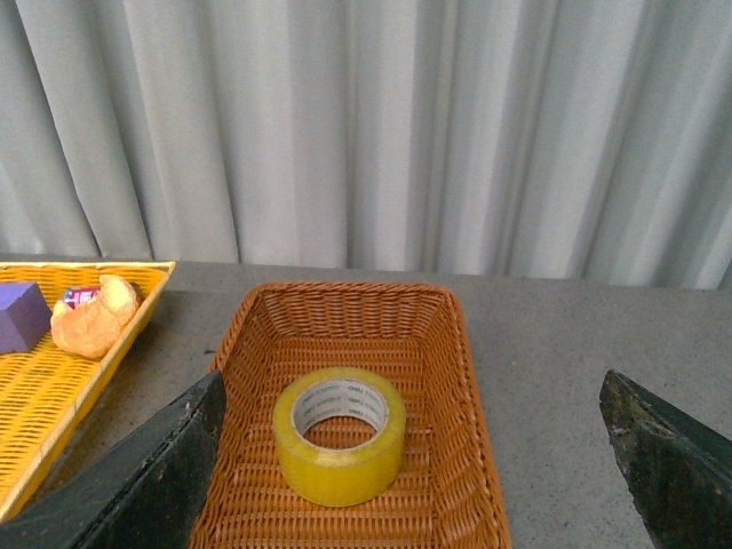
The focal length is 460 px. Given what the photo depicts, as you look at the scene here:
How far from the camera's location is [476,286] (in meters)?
0.683

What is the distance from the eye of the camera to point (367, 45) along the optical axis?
0.573m

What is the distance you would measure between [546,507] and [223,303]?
1.512 ft

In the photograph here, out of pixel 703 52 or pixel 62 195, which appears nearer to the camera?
pixel 703 52

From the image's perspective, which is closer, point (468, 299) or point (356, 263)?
point (468, 299)

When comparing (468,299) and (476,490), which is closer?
(476,490)

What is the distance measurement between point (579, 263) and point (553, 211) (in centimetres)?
10.3

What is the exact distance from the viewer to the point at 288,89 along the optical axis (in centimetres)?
57.7

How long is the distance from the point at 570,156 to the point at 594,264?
204mm

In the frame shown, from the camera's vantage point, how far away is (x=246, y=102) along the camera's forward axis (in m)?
0.610

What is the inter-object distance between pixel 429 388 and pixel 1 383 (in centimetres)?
45.6

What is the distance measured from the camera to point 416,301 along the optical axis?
53.4 centimetres

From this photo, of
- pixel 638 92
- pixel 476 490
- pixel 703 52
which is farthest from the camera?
pixel 638 92

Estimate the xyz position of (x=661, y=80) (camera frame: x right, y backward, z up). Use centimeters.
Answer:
(38.0, -58.1, 25.7)

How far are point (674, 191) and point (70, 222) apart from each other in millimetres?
883

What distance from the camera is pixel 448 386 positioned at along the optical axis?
430 mm

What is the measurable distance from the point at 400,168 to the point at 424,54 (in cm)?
14.8

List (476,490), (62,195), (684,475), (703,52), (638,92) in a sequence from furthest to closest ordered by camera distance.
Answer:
1. (62,195)
2. (638,92)
3. (703,52)
4. (476,490)
5. (684,475)

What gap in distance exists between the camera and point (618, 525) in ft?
1.176

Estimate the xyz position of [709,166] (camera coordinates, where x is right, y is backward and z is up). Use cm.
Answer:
(46.8, -61.5, 15.5)

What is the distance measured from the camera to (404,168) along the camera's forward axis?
0.638m

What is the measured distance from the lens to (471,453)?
349 mm

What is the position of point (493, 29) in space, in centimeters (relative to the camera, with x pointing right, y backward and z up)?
(15.4, -54.9, 30.5)
